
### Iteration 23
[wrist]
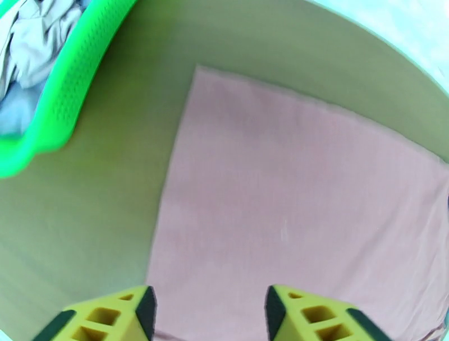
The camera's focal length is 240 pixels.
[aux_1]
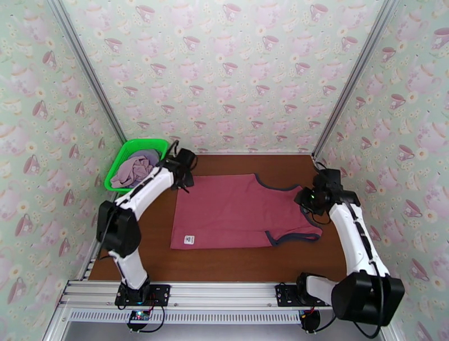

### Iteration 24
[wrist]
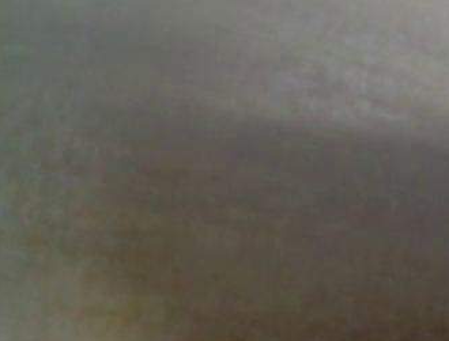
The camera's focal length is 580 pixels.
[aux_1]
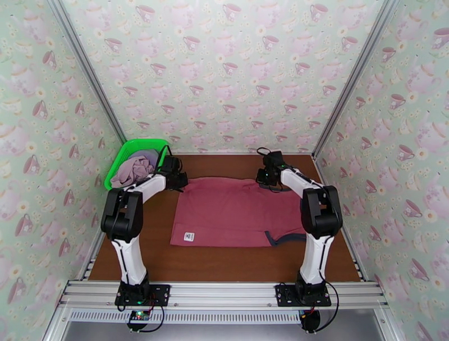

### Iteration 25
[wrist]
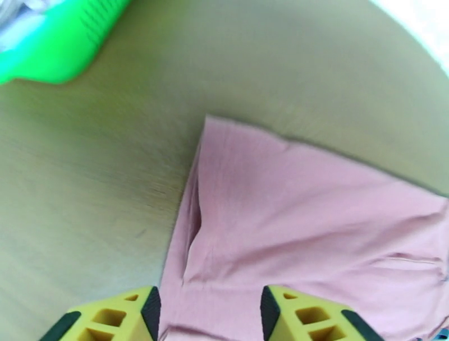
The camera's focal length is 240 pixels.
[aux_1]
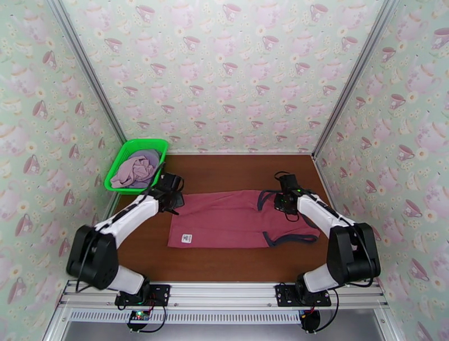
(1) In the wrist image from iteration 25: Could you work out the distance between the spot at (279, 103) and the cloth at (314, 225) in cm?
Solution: It's about 10.7 cm.
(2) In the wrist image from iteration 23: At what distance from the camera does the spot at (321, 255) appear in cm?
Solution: Around 23.0 cm.
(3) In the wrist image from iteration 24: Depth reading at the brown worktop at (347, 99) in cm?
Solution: Maybe 15.2 cm.
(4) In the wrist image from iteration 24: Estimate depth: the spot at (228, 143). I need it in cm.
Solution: Maybe 14.6 cm.
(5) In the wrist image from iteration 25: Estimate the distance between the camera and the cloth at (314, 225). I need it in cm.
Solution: It's roughly 18.4 cm from the lens.
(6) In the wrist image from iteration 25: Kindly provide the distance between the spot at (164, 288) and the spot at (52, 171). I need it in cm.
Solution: roughly 13.8 cm
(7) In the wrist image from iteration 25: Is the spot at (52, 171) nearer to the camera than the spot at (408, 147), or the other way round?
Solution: The spot at (52, 171).
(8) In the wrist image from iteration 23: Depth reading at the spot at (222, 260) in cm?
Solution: Its depth is about 23.0 cm.
